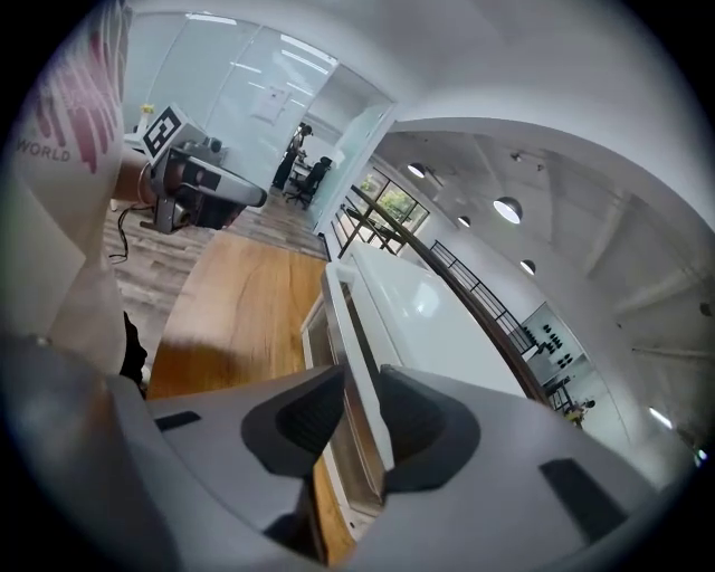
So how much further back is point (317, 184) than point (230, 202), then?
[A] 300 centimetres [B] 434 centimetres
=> A
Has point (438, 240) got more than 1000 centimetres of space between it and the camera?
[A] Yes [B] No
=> B
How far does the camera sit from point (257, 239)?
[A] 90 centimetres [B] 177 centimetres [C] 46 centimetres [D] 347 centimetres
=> B
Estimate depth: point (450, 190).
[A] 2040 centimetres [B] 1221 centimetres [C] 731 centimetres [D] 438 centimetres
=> D
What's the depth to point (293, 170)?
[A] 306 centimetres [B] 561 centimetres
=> A
